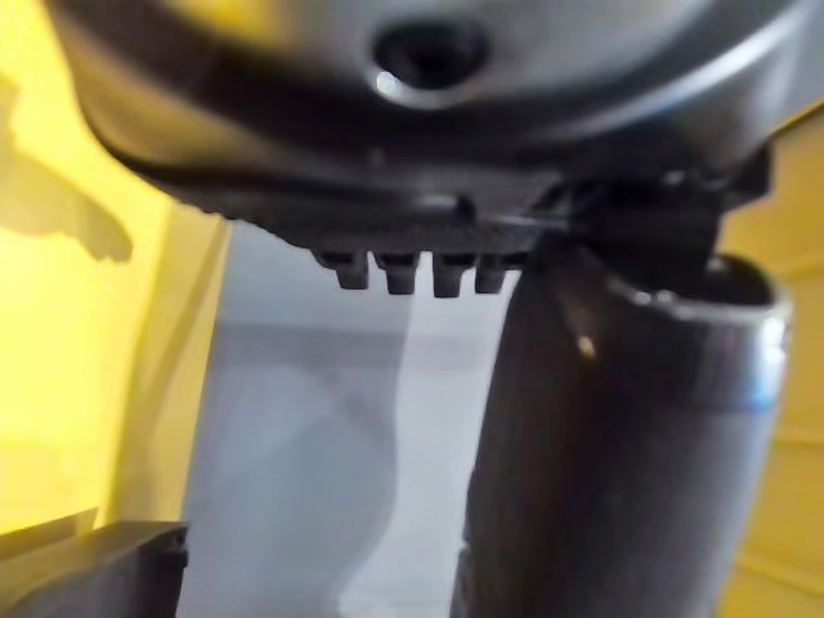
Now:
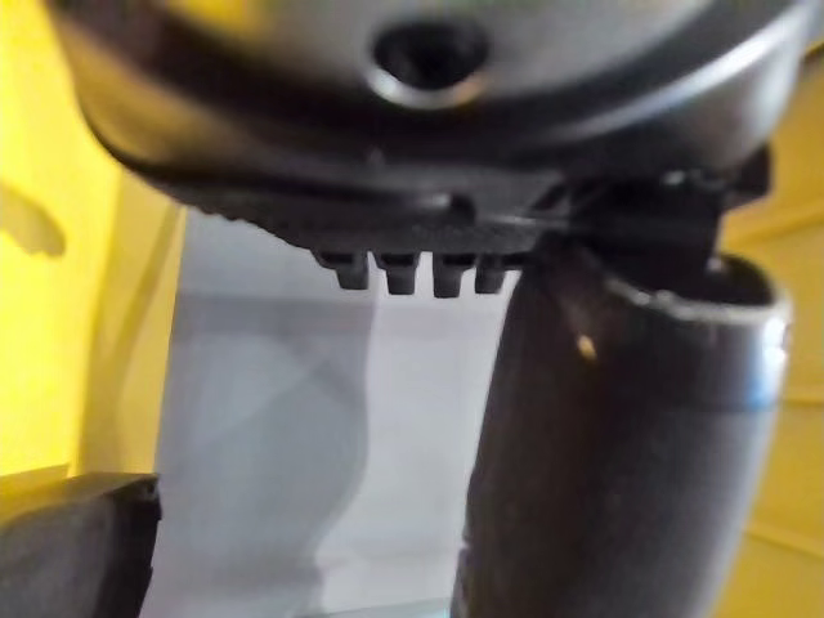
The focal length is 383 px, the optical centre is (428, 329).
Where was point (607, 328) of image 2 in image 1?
on the gripper
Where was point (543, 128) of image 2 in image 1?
on the gripper
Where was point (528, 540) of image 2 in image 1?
on the gripper
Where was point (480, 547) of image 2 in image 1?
on the gripper
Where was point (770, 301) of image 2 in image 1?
on the gripper
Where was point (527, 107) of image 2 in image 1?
on the gripper
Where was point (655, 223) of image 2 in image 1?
on the gripper
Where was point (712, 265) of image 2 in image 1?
on the gripper
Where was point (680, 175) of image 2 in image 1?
on the gripper
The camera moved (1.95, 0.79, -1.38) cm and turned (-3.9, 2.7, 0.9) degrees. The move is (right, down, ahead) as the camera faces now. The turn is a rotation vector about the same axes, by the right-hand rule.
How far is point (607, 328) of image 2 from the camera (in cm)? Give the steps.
Same point in image 1: it moves with the camera, so can't triangulate
Depth ≈ 5.1 cm
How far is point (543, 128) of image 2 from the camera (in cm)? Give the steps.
Same point in image 1: it moves with the camera, so can't triangulate
Depth ≈ 4.5 cm
